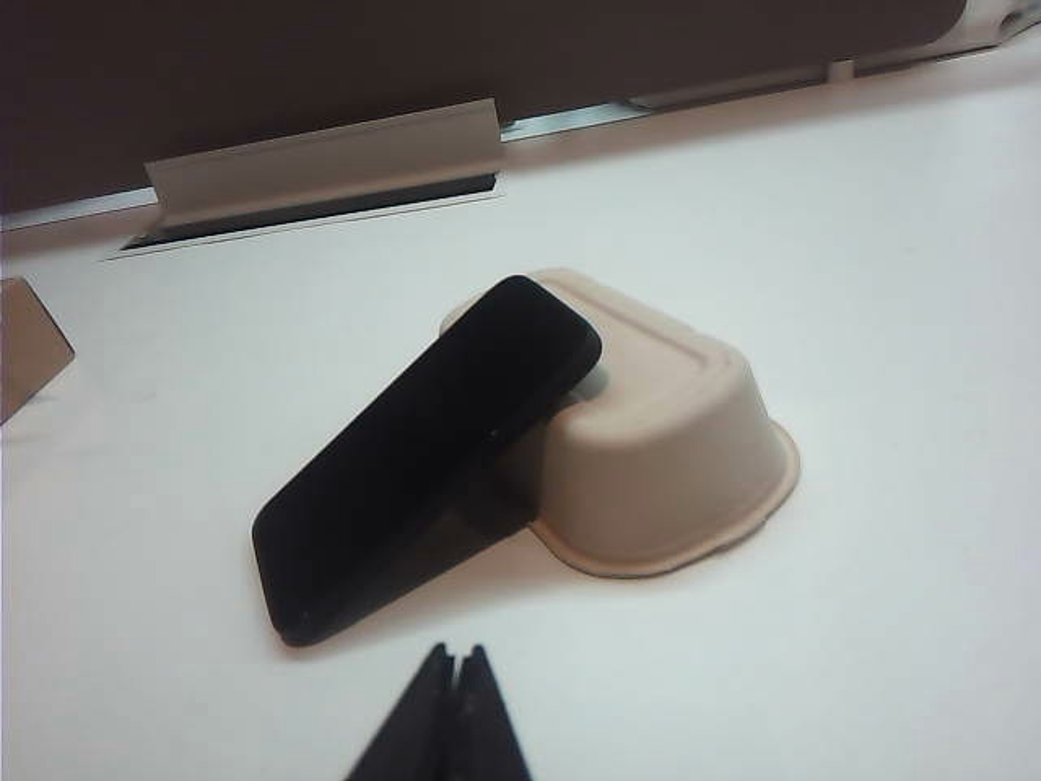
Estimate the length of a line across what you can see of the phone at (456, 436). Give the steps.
Real span ≈ 16.4 cm
Edges: (270, 617), (580, 317)
Span in pixels = √((580 − 270)² + (617 − 317)²) = 431 px
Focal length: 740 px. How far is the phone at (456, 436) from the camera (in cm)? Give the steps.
Depth = focal length × real span / span in pixels = 740 × 16.4 / 431 = 28.2 cm
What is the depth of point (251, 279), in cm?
59.2
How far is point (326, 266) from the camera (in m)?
0.583
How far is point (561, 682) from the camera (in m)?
0.243
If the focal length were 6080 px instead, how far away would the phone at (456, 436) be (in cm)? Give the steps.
Depth = focal length × real span / span in pixels = 6080 × 16.4 / 431 = 231.4 cm
